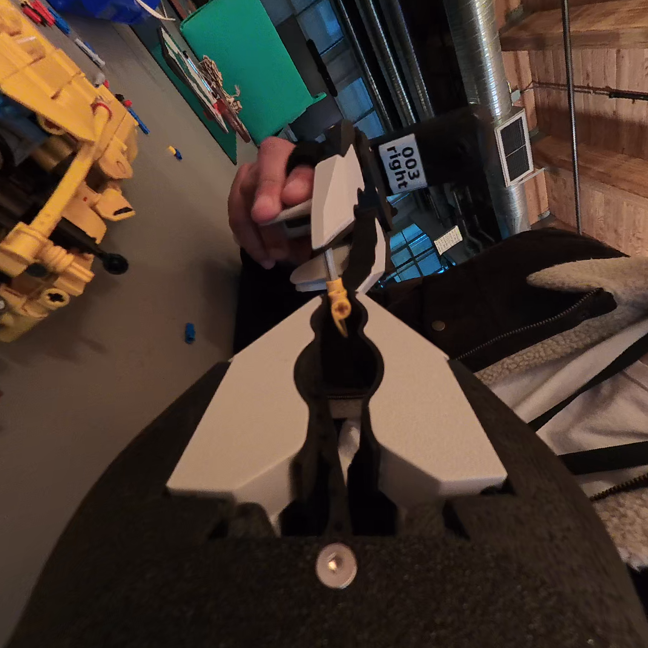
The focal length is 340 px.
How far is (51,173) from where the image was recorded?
14.4cm

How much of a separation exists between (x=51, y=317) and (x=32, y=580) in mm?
96

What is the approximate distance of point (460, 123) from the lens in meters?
0.222

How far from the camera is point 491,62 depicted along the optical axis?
10.142 ft

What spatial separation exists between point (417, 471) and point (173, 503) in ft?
0.148

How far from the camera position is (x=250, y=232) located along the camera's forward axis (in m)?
0.248

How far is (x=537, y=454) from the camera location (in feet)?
0.220

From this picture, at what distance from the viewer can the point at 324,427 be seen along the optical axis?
27.2 centimetres

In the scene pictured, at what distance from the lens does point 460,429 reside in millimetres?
73

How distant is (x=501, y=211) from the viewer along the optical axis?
13.868 feet

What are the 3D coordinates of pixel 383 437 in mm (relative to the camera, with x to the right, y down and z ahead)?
(13, 25, 72)

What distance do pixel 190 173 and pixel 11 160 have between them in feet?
1.070

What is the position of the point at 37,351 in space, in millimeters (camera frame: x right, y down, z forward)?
(-108, 11, 138)

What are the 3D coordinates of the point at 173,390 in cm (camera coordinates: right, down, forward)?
(-7.9, 3.6, 18.9)

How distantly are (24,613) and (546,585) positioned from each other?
0.076m

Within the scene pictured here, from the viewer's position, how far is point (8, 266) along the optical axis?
10.5cm

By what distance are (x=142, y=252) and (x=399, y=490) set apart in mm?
230
